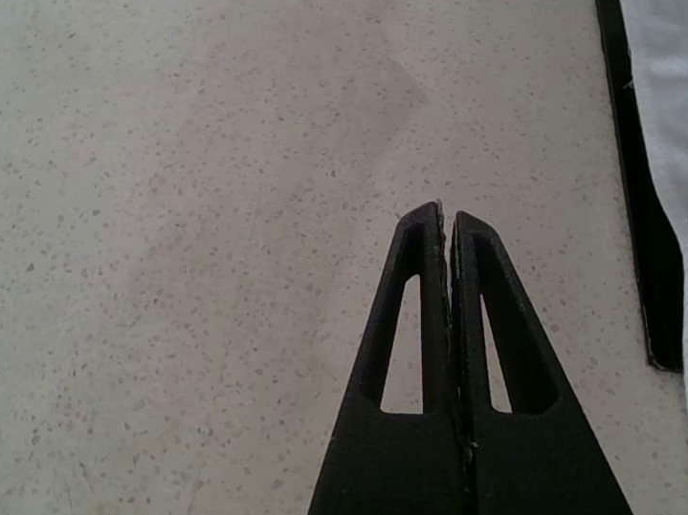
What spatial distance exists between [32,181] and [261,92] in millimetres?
152

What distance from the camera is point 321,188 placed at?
0.373 m

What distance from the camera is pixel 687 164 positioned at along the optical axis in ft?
1.162

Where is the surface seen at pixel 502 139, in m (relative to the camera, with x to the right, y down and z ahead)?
(0.101, -0.076, 0.391)

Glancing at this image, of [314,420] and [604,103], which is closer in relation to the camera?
[314,420]

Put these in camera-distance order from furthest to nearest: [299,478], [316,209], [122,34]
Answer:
[122,34] → [316,209] → [299,478]

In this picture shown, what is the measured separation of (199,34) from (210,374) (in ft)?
0.855

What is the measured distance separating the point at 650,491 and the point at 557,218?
15.4cm

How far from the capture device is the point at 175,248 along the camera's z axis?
354 mm

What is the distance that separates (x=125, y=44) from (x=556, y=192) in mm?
314

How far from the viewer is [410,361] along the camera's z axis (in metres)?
0.306

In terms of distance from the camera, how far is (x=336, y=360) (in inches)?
12.40

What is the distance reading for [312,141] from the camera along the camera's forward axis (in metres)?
0.394

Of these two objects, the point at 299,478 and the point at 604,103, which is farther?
the point at 604,103

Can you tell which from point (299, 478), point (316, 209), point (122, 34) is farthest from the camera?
point (122, 34)

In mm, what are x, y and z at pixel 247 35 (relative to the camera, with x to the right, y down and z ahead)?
(-69, -159, 450)

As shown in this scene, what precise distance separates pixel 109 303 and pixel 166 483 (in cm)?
10.3

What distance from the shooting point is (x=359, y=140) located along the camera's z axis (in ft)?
1.288

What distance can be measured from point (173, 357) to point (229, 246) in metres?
0.069

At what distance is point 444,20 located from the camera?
1.492ft

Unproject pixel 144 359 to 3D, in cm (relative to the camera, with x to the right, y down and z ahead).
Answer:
(-10.0, 5.2, 32.0)

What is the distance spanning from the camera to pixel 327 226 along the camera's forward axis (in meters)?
0.358
